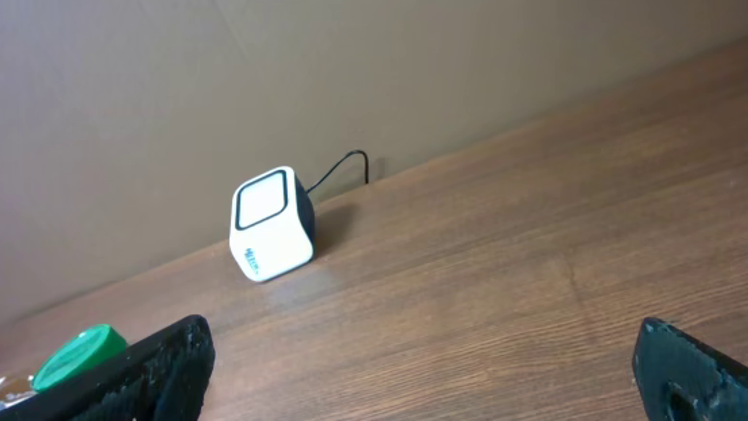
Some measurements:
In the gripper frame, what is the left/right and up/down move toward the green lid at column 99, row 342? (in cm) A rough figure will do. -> left: 28 / down: 21
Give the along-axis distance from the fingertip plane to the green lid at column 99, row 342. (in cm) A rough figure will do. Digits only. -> 21
